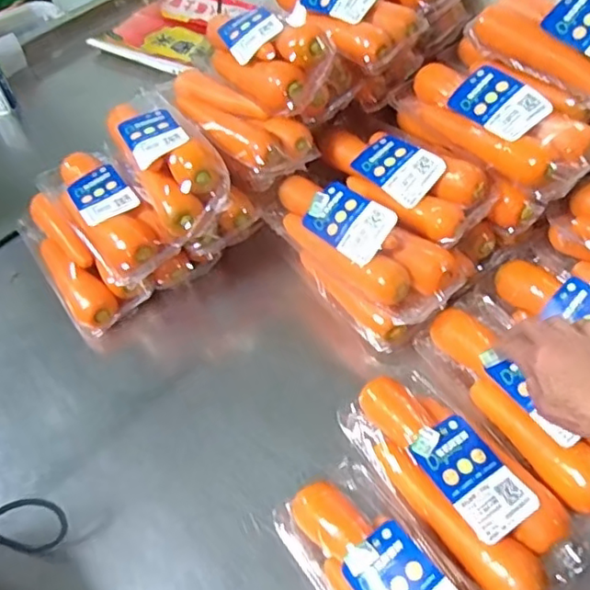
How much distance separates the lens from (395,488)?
1.720ft

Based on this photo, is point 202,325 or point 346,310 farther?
point 202,325

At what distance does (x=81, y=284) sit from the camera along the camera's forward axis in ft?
2.161

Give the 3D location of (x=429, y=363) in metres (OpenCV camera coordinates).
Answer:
(0.139, 0.071, 0.610)

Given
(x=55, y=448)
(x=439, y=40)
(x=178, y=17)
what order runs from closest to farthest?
1. (x=55, y=448)
2. (x=439, y=40)
3. (x=178, y=17)

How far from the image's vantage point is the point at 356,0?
673 mm

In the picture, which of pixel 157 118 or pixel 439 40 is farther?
pixel 439 40

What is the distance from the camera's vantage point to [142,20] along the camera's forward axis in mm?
1049

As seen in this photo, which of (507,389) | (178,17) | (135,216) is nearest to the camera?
(507,389)

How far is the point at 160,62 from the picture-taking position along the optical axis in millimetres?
977

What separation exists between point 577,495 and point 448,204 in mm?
301

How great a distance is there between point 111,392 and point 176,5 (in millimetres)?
762

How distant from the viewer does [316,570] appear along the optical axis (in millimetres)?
495

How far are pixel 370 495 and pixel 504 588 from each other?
5.09 inches

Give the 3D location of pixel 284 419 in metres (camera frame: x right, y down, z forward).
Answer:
(-0.010, 0.124, 0.586)

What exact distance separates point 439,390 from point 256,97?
368 millimetres

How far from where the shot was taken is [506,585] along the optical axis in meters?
0.454

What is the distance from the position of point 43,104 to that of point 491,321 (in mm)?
808

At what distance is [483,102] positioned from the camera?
2.035 feet

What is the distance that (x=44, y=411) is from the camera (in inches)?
24.13

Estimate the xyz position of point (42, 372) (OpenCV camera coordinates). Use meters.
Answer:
(-0.271, 0.083, 0.635)

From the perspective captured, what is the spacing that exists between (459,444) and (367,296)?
0.171 m

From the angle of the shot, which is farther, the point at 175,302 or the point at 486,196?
the point at 175,302
